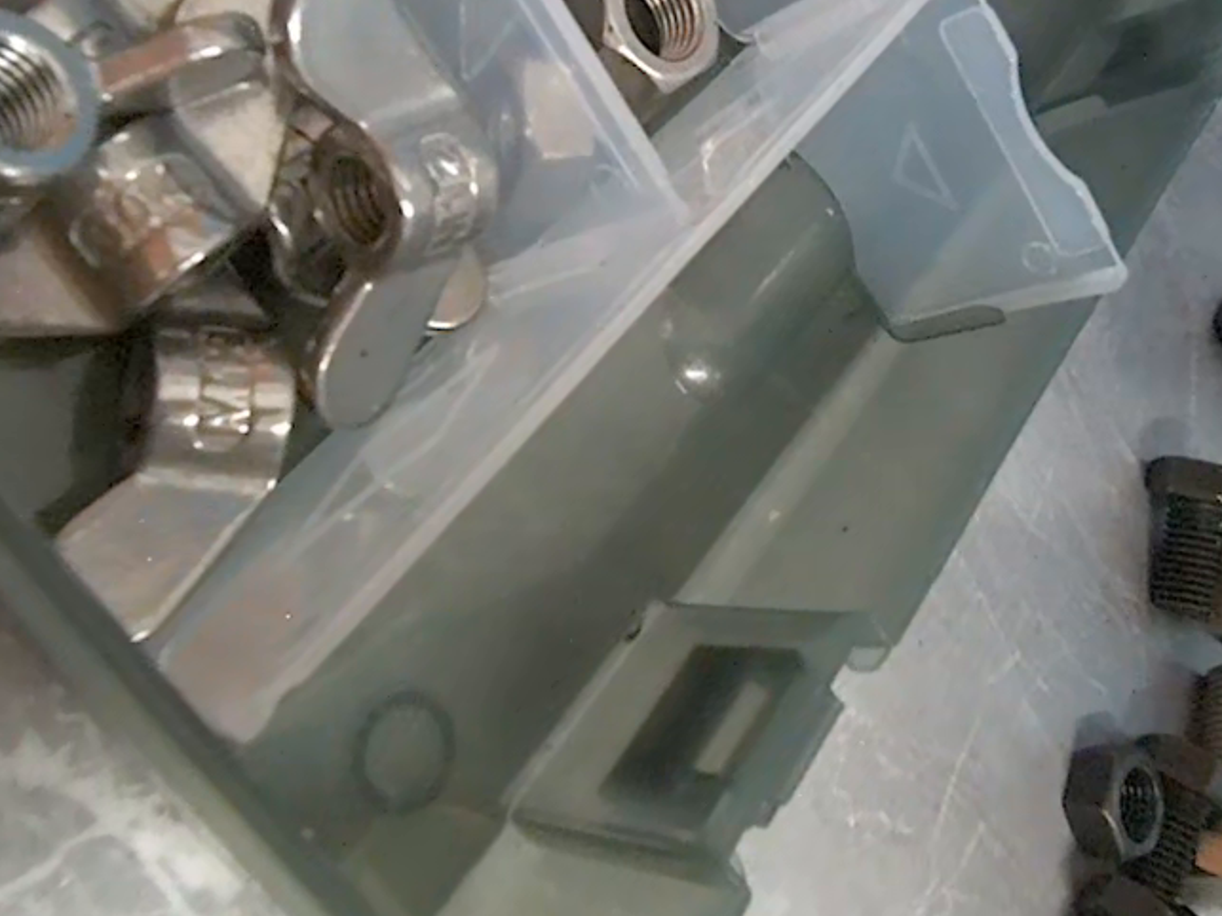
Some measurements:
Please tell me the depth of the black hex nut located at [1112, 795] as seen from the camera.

27.2 centimeters

